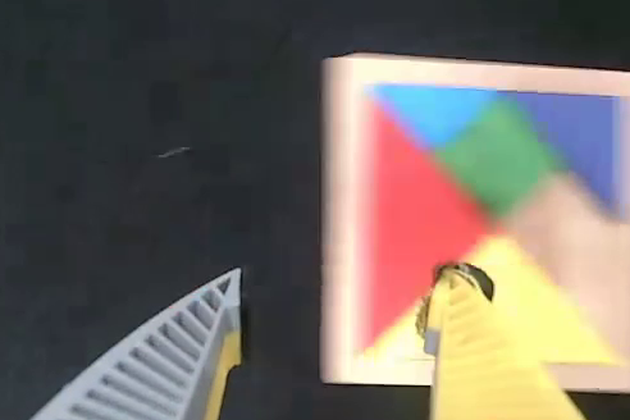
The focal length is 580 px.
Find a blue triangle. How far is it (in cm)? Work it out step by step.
Location: (433, 113)
Edges: (431, 145), (435, 85)
Size in the image = sqrt((435 - 431)**2 + (145 - 85)**2) = 60 px
Actual size ~ 2.1 cm
Distance from the camera = focal length * actual size / size in the image = 580 * 2.1 / 60 = 20.3 cm
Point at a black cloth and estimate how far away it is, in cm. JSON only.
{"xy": [71, 40], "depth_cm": 20.7}
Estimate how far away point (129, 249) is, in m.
0.208
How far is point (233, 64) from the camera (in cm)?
20.8
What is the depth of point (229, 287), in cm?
12.0
